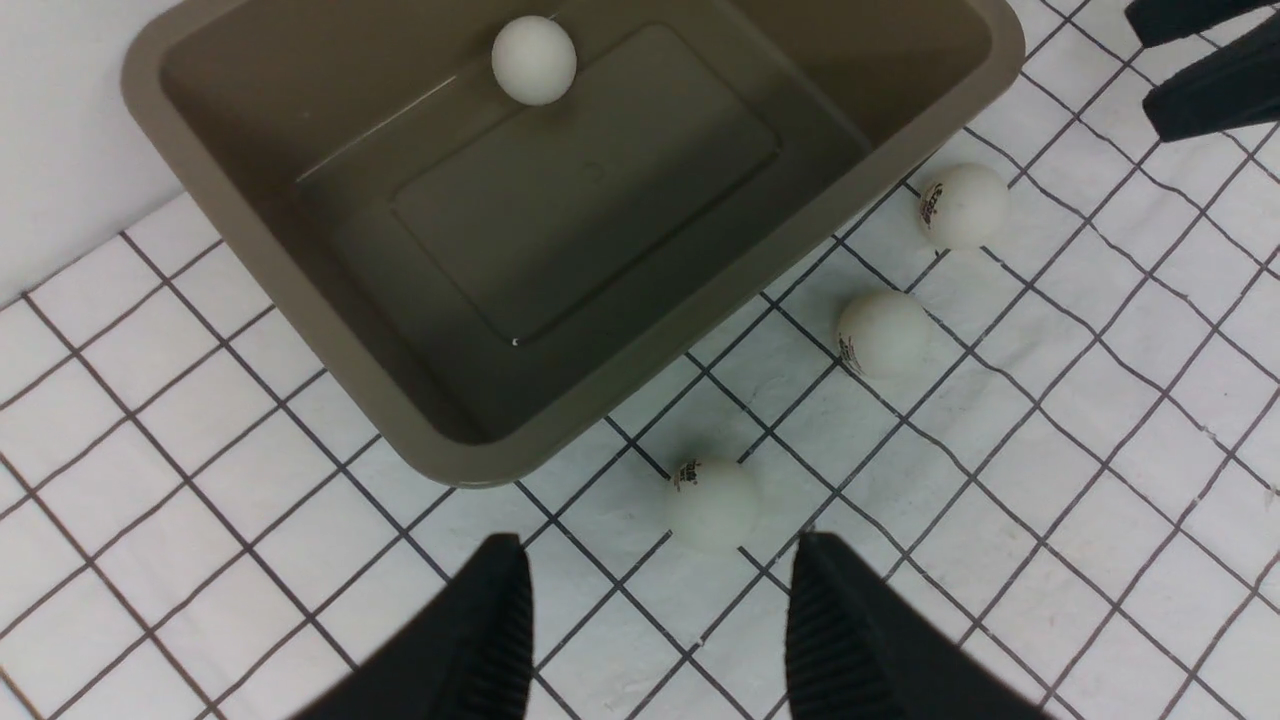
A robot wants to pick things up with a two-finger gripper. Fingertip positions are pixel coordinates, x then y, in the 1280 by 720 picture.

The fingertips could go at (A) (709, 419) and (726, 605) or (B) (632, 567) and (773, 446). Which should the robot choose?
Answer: B

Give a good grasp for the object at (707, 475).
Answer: [[651, 555], [763, 464]]

